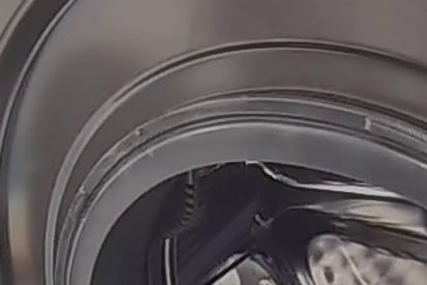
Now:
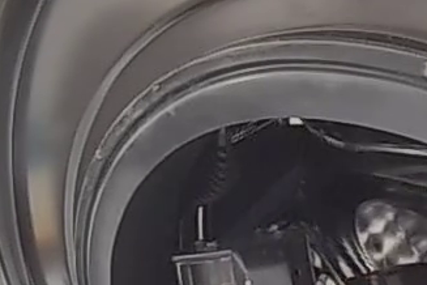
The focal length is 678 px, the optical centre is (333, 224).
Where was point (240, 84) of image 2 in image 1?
[209, 133]
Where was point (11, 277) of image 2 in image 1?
out of view
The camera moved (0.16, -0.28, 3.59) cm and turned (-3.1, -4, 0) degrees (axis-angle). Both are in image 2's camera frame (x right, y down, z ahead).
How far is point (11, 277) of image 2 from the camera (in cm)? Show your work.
Same point in image 1: out of view, so can't triangulate
Depth: about 35.4 cm
